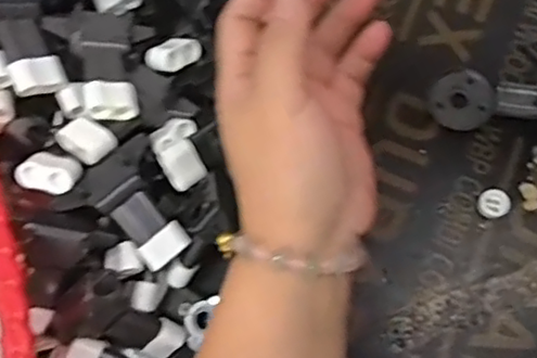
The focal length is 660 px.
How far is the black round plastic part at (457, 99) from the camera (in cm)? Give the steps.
Edges: (427, 99), (494, 99)
Physical span ~ 4.4 cm
Apparent span = 494 - 427 = 67 px
Depth = focal length * physical span / apparent span = 660 * 4.4 / 67 = 43.3 cm
